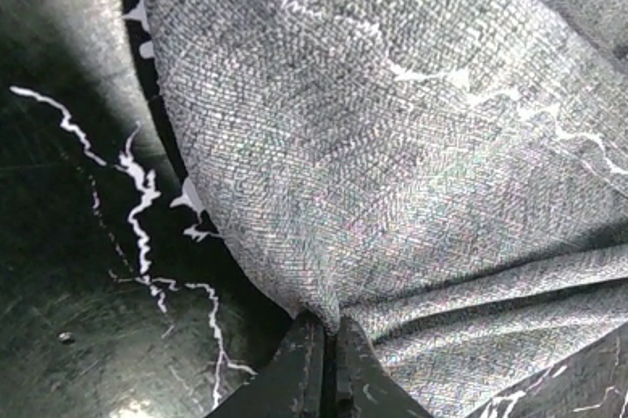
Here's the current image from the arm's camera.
Question: how far do the fingers have to go forward to get to the cloth located at (457,78)
Answer: 3.4 cm

Question: what's the side-to-side gap from the fingers to the cloth located at (457,78)
Answer: 2.6 cm to the right

